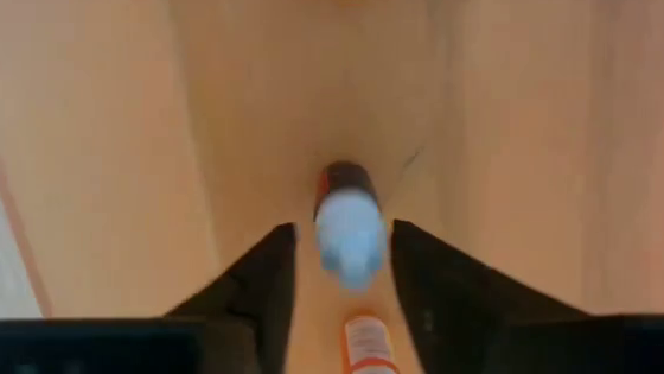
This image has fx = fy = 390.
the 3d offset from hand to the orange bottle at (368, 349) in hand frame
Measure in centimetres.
right by 1.1, down by 4.4, forward by 0.0

